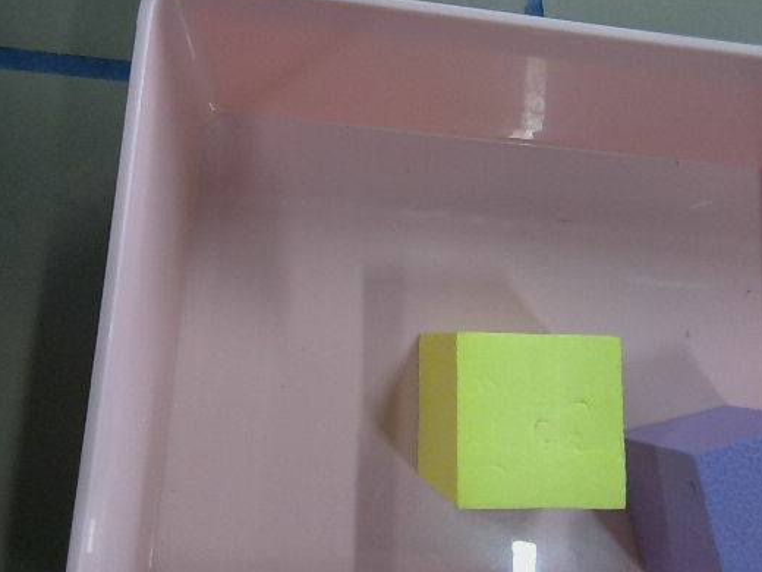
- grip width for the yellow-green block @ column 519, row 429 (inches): 3.1
